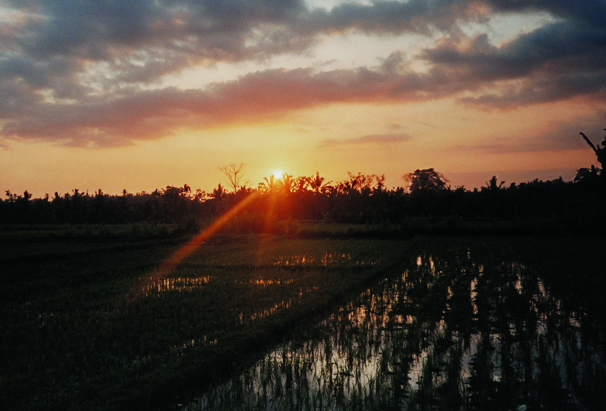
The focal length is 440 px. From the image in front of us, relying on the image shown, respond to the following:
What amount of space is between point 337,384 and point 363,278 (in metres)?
6.55

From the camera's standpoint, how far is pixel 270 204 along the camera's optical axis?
130 ft

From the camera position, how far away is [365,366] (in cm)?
503

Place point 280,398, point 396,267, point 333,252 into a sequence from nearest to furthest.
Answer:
point 280,398 < point 396,267 < point 333,252

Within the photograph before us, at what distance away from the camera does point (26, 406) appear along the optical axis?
3553 millimetres

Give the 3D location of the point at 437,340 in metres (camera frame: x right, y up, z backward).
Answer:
(1.78, -1.79, -5.98)

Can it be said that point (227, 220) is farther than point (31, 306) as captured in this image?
Yes

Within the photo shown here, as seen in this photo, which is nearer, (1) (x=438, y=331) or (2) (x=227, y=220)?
(1) (x=438, y=331)

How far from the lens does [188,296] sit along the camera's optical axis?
28.0 ft

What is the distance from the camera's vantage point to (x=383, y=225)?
27138 mm

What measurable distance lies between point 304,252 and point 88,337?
11.8m

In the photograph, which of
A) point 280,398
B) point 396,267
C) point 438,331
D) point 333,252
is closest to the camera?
point 280,398

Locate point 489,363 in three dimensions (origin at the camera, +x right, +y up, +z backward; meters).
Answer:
(2.05, -1.76, -5.03)

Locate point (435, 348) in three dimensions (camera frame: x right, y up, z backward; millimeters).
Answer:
(1654, -1795, -5656)

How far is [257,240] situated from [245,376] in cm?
1759

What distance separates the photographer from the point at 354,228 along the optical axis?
27.2m

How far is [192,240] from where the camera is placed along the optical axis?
70.6 ft

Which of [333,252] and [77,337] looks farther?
[333,252]

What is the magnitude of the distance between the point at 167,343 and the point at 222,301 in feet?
8.81

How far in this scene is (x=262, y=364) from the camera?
16.3 feet

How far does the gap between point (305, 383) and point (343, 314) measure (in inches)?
130

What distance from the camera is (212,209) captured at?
123 ft

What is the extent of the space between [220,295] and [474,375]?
5291 millimetres
